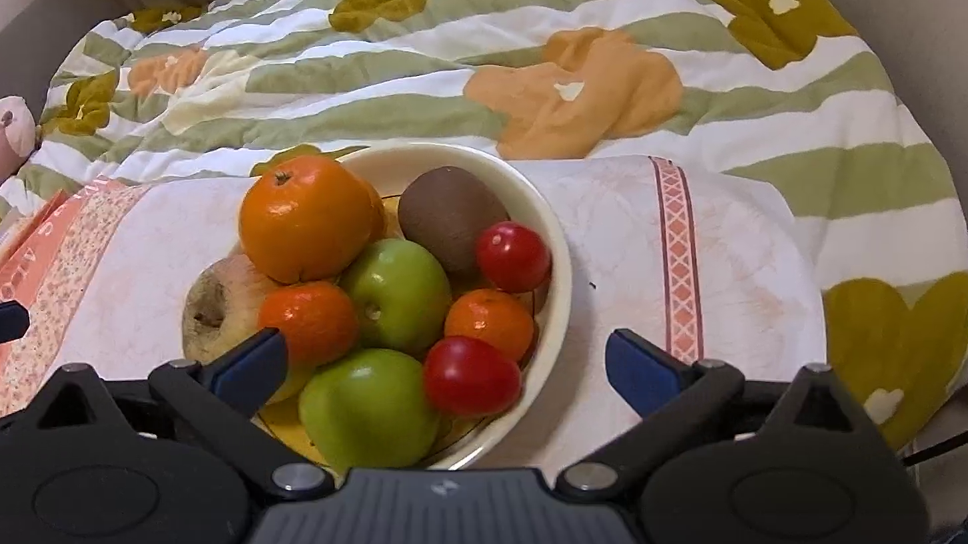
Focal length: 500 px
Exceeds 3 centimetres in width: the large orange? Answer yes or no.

Yes.

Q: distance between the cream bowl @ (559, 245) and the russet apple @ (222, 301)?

~15.2 centimetres.

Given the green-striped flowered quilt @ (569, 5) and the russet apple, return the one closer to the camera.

The russet apple.

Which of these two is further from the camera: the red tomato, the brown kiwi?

The brown kiwi.

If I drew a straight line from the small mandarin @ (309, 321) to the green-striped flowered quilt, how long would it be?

~65.7 centimetres.

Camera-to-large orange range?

~19.2 centimetres.

